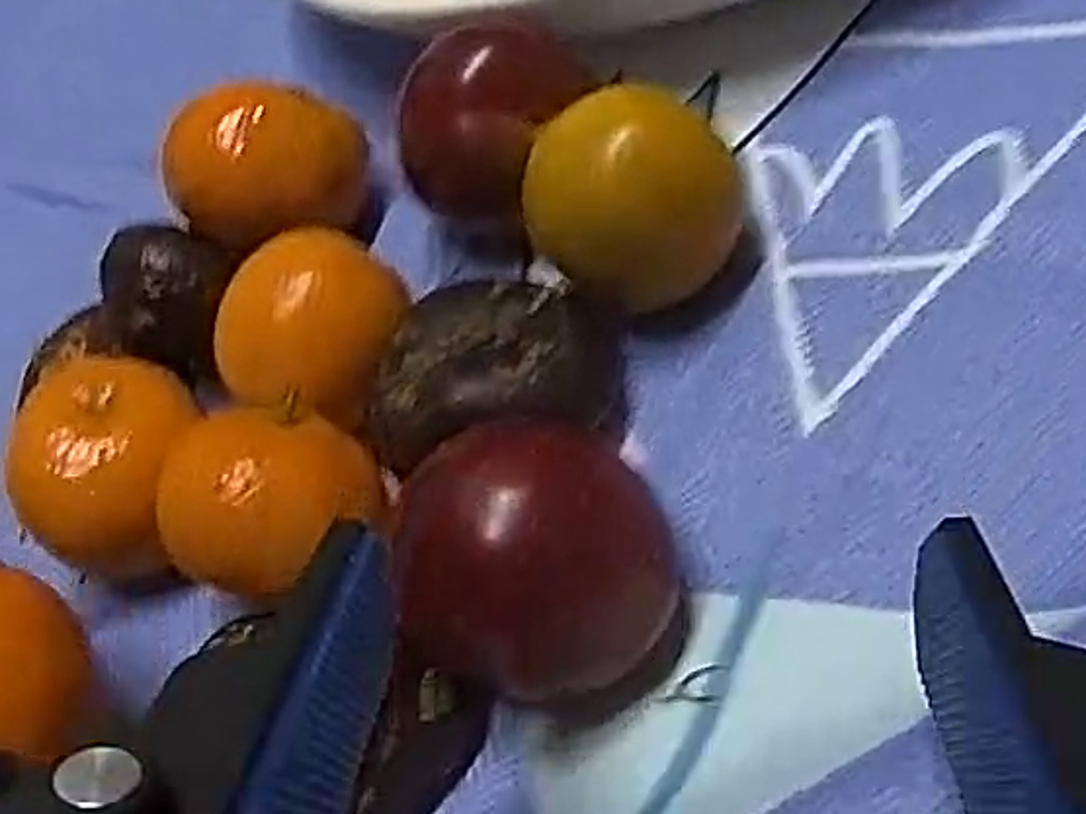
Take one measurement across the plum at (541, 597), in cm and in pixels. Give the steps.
Real size ≈ 4.0 cm
Opposite edges: (541, 420), (541, 715)
Apparent size = 715 - 420 = 295 px
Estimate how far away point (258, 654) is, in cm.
9.4
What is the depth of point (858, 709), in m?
0.142
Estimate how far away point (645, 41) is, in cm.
26.0
